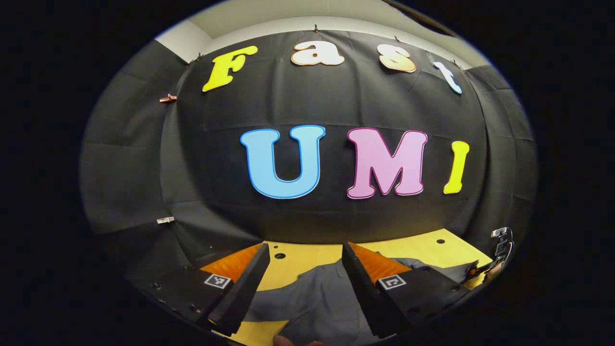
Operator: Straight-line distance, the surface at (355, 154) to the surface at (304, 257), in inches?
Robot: About 21.4in.
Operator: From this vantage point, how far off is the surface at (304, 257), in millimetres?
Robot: Roughly 601mm.
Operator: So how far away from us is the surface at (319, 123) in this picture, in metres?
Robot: Somewhere near 0.548m.
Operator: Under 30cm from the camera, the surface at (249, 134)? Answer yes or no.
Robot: No
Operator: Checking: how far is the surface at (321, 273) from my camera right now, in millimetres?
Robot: That's 472mm.
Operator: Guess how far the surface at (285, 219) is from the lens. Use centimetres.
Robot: Close to 66.4cm.
